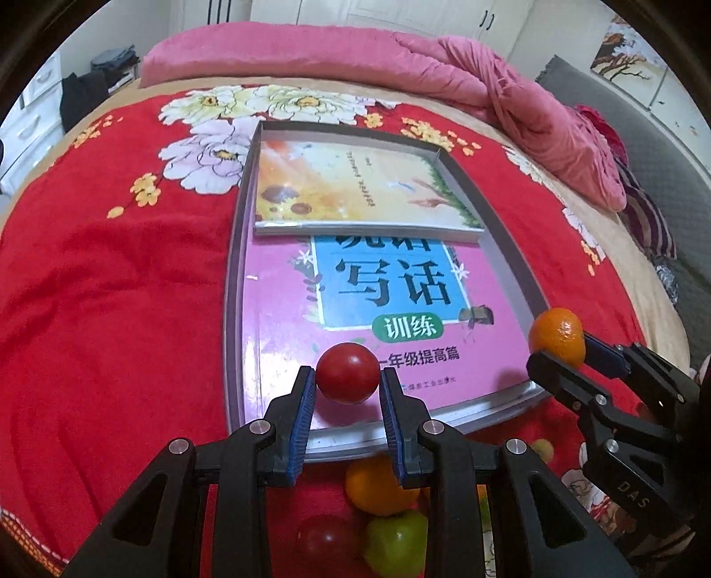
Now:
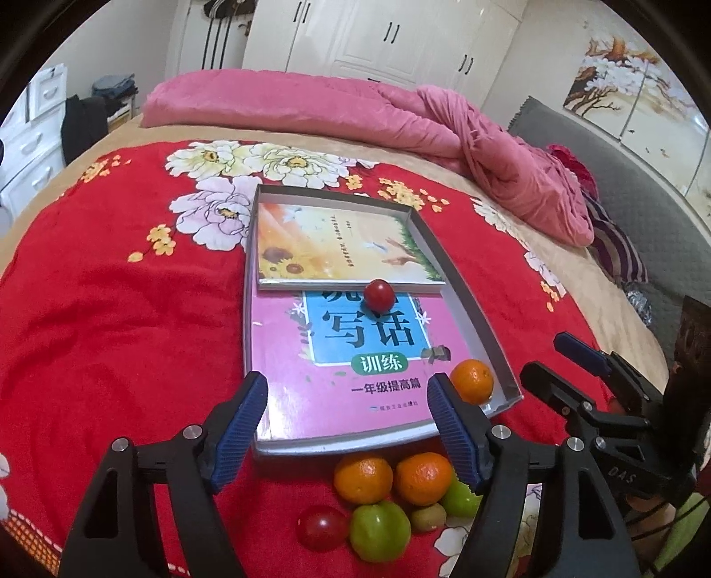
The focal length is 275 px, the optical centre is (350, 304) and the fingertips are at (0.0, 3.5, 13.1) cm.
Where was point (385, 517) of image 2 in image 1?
[407, 531]
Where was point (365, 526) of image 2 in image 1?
[382, 543]
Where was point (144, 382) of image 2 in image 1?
[120, 358]
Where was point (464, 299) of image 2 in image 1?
[507, 252]
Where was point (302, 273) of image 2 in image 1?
[311, 214]
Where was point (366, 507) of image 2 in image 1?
[383, 520]
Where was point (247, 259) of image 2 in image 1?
[240, 196]
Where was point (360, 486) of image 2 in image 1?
[377, 493]
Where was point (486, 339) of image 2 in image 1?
[533, 300]
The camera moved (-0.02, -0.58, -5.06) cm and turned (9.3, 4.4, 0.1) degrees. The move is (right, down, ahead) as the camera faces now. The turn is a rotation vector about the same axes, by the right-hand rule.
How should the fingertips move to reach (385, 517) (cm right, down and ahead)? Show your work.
In image 1: (407, 531)
Lens distortion: too large to triangulate
Estimated depth ≈ 12.9 cm
Right of the camera ≈ 2.1 cm
Down from the camera ≈ 12.9 cm
From the fingertips = (right, down, depth) − fingertips = (2.1, 12.9, 12.9) − (0.0, 3.5, 13.1) = (2.1, 9.4, -0.2) cm
Between the fingers? no
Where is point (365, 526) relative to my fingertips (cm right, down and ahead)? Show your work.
In image 1: (382, 543)
Lens distortion: too large to triangulate
Estimated depth ≈ 12.4 cm
Right of the camera ≈ 0.9 cm
Down from the camera ≈ 13.2 cm
From the fingertips = (right, down, depth) − fingertips = (0.9, 13.2, 12.4) − (0.0, 3.5, 13.1) = (0.9, 9.7, -0.7) cm
Between the fingers? no
